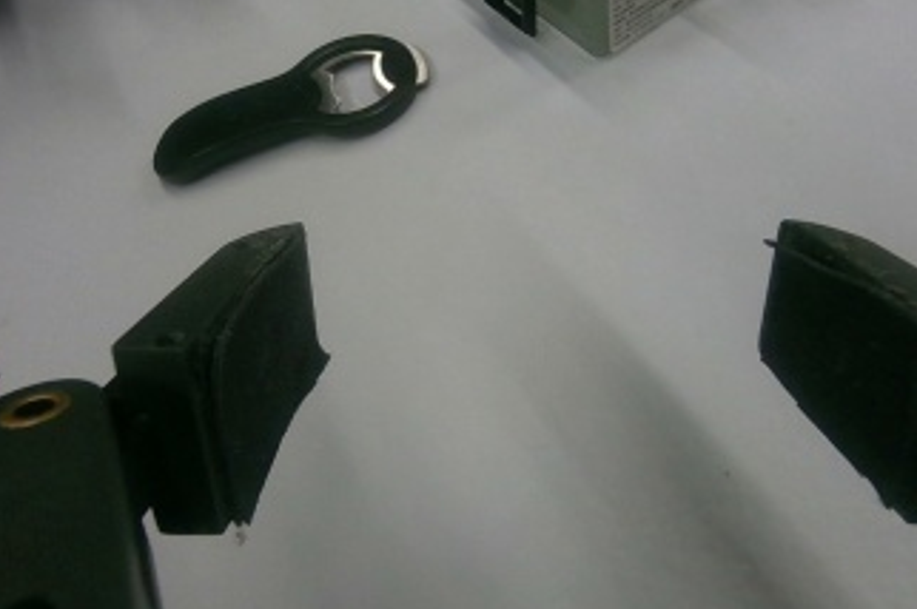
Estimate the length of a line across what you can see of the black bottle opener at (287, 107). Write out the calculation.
True size ≈ 9.6 cm
Edge pixels: (158, 151), (425, 62)
Size in pixels = √((425 - 158)² + (151 - 62)²) = 281 px
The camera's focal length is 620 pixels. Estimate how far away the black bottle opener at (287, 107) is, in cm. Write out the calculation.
Distance = focal length × true size / size in pixels = 620 × 9.6 / 281 = 21.2 cm
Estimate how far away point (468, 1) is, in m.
0.23
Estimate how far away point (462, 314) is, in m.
0.17
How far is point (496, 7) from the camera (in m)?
0.22
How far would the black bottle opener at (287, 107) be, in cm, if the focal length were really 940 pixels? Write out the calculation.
Distance = focal length × true size / size in pixels = 940 × 9.6 / 281 = 32.1 cm
